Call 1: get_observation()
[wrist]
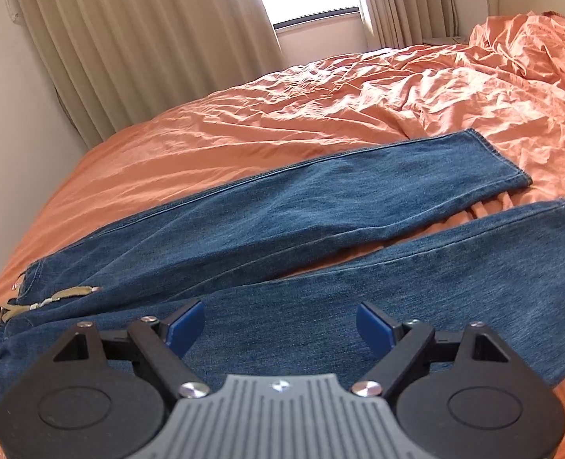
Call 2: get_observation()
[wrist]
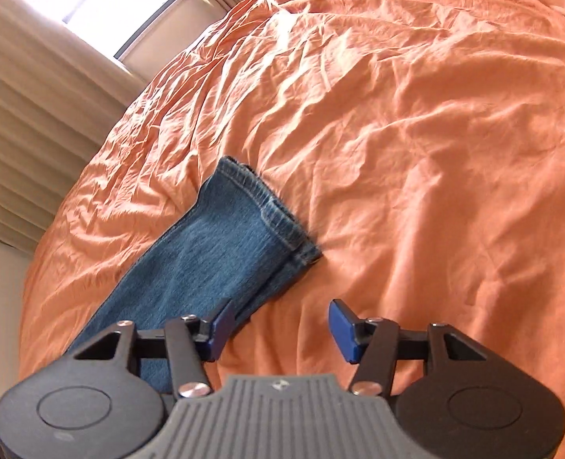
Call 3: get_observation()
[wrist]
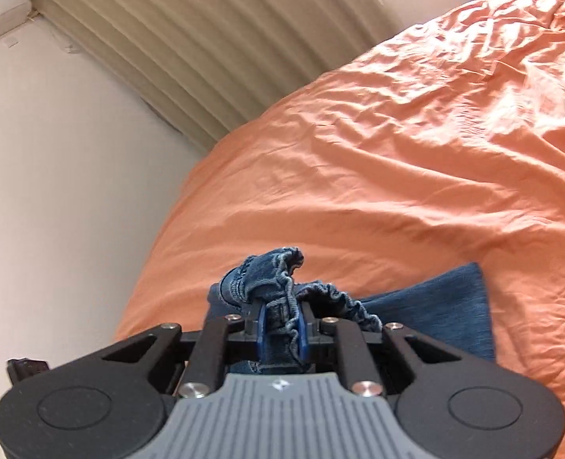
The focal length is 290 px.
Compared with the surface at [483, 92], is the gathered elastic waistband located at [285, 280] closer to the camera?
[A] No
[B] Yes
[B] Yes

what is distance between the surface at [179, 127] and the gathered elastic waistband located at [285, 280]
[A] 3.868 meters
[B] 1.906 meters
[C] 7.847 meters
[B] 1.906 meters

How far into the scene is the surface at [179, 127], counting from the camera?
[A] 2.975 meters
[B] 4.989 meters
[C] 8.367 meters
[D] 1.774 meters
[D] 1.774 meters

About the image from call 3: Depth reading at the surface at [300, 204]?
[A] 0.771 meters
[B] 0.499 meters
[B] 0.499 meters

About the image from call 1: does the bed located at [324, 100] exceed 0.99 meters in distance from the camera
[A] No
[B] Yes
[A] No

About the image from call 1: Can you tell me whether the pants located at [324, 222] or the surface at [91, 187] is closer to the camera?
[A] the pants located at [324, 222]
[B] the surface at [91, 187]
[A] the pants located at [324, 222]

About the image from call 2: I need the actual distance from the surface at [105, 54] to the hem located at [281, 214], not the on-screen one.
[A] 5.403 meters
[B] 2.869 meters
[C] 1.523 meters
[C] 1.523 meters

